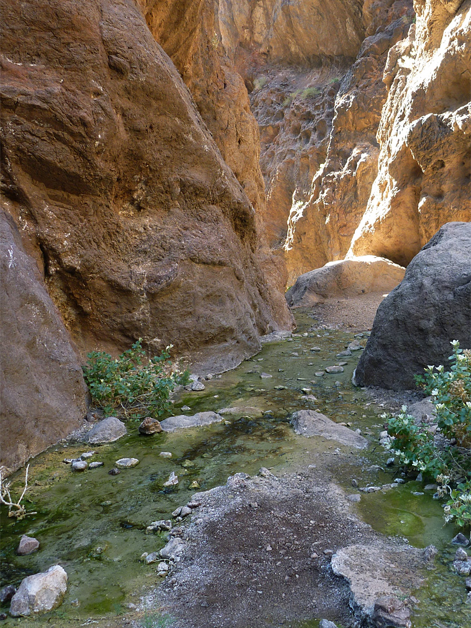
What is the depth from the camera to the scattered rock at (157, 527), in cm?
217.4
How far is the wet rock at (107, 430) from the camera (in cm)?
338.5
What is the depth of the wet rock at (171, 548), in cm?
197.0
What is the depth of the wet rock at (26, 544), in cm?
201.8
